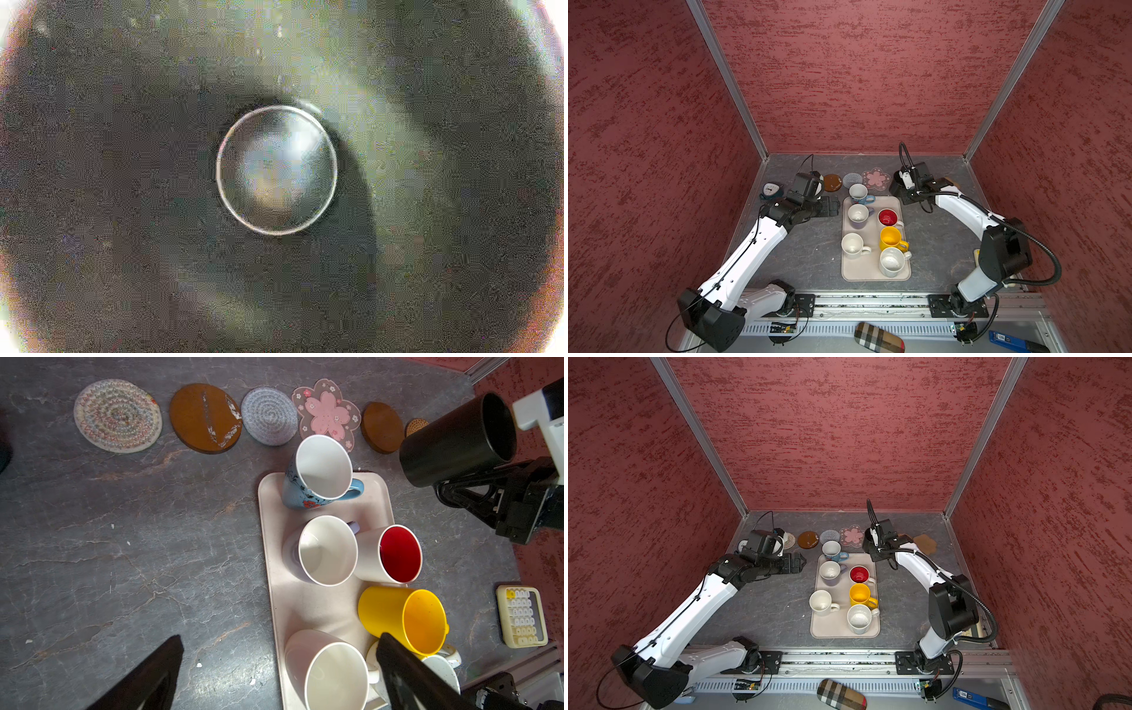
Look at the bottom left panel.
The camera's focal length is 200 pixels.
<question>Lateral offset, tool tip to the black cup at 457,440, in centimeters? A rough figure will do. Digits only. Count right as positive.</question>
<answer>+22</answer>
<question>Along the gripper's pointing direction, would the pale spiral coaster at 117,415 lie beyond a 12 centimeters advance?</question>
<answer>Yes.</answer>
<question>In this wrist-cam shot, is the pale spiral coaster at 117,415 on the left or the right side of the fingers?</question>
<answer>left</answer>
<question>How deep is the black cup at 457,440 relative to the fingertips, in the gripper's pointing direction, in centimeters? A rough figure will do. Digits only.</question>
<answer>20</answer>
